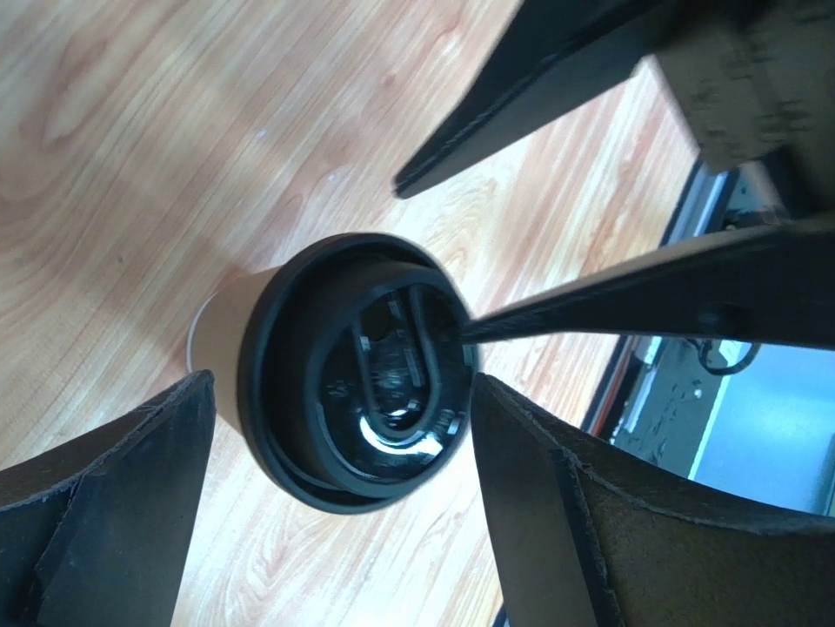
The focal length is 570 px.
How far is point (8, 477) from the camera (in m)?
0.081
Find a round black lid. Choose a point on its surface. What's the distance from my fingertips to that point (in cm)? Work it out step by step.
Where the fingertips would meet: pixel (341, 391), depth ≈ 14.9 cm
Round black lid: pixel (357, 364), depth ≈ 16.1 cm
Ahead = object depth − fingertip depth = 16.1 − 14.9 = 1.2 cm
Right of the fingertips ≈ 0.5 cm
Down from the fingertips ≈ -0.6 cm
Distance = √(ahead² + right² + down²) = √(1.2² + 0.5² + (-0.6)²) = 1.4 cm
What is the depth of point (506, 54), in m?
0.129
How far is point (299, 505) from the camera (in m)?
0.274
